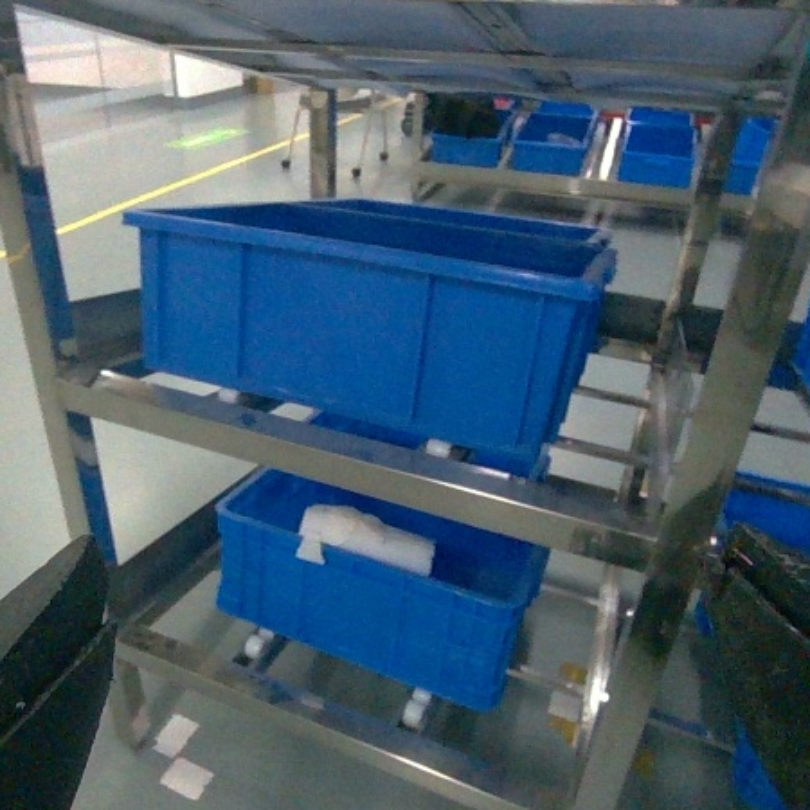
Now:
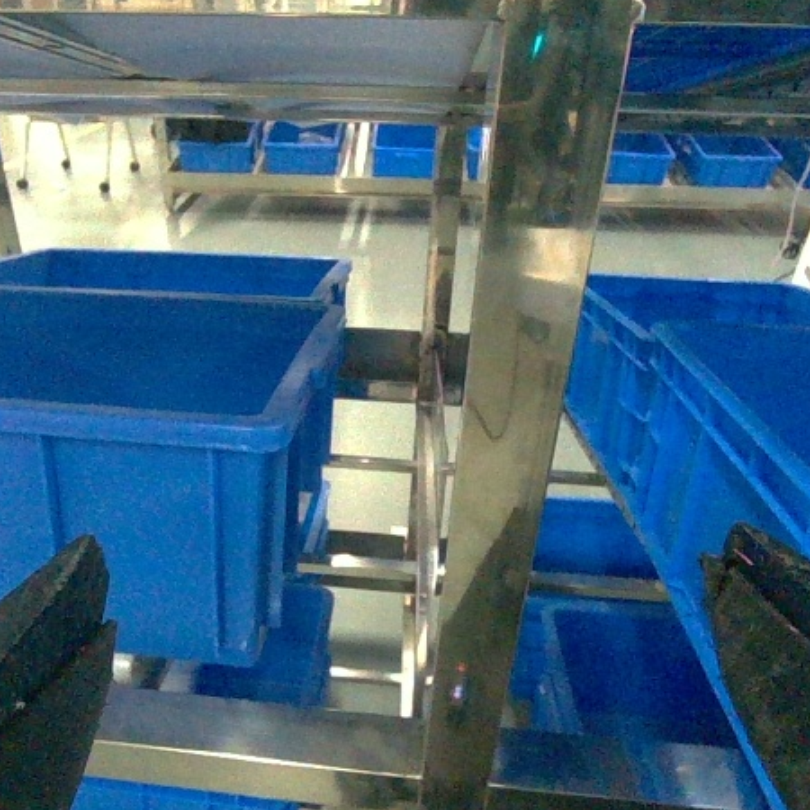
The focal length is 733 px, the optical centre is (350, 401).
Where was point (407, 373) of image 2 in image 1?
[647, 336]
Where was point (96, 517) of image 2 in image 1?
[452, 334]
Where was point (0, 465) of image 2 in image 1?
[397, 294]
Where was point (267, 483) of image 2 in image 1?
[572, 330]
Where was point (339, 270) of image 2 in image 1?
[603, 234]
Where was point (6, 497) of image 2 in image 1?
[394, 317]
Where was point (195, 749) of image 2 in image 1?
[495, 497]
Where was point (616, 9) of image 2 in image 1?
out of view
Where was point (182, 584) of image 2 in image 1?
[499, 392]
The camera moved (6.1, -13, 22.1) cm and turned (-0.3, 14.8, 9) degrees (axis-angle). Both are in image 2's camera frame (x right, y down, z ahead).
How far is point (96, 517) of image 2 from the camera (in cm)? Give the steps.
In image 1: (452, 334)
Lens distortion: small
Without the rotation = (452, 334) rotated by (0.3, -14.8, -9) degrees = (250, 330)
Disparity in y = 330 − 517 = -187 px
Pixels from centre = 330 − 401 = -71 px
Depth = (focal length × move down − pixels from centre × move ahead) / disparity = (733 × (-13) − (-71) × 22.1) / (-187) = (-9529 − (-1569.1)) / (-187) = -7959.9 / (-187) = 42.6 cm
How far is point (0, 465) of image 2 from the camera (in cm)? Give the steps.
In image 1: (397, 294)
Lens distortion: small
Without the rotation = (397, 294) rotated by (0.3, -14.8, -9) degrees = (188, 297)
Disparity in x = 188 − 0 = 188 px
Pixels from centre = 188 − 350 = -162 px
Depth = (focal length × move right − pixels from centre × move ahead) / disparity = (733 × 6.1 − (-162) × 22.1) / 188 = (4471.3 − (-3580.2)) / 188 = 8051.5 / 188 = 42.8 cm
